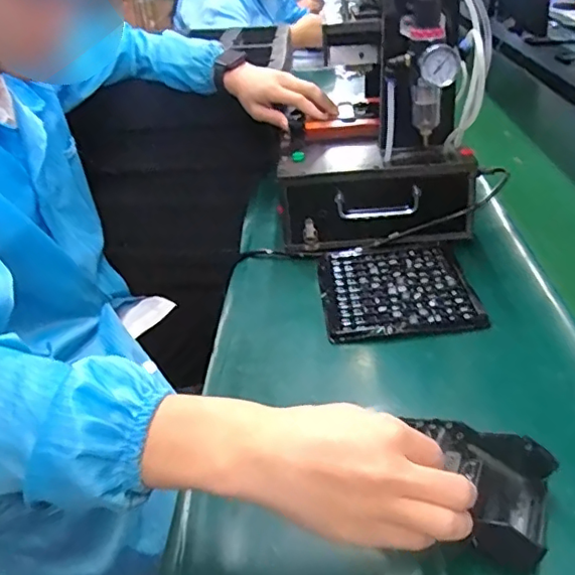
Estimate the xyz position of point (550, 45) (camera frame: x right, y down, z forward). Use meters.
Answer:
(0.783, -0.720, 1.620)

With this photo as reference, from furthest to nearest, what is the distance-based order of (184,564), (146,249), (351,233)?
(146,249) > (351,233) > (184,564)

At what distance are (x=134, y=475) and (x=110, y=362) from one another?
0.070 meters

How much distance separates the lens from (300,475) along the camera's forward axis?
1.087 feet

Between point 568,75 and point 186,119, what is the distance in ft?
3.674

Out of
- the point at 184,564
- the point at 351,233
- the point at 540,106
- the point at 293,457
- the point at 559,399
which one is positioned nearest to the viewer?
the point at 293,457

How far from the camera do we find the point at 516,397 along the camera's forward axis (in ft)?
1.638

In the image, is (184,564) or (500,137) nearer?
(184,564)

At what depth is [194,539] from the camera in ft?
1.338

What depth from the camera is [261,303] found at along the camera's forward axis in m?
0.651

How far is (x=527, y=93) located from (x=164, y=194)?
117.7 cm

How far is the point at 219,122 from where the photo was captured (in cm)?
97.3

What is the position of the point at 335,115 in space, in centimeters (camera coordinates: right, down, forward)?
(6.7, -23.9, 77.5)

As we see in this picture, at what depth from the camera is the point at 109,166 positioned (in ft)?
3.318

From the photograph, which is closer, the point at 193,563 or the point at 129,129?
the point at 193,563

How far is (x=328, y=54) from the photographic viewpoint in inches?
28.10

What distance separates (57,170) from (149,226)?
0.275m

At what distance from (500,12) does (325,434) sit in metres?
1.716

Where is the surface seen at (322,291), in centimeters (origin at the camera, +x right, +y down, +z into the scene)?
(4.0, 0.4, 63.9)

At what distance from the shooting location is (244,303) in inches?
25.59

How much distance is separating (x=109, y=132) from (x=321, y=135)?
0.419 m

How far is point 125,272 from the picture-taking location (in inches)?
43.71

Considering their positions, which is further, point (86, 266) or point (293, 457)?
point (86, 266)
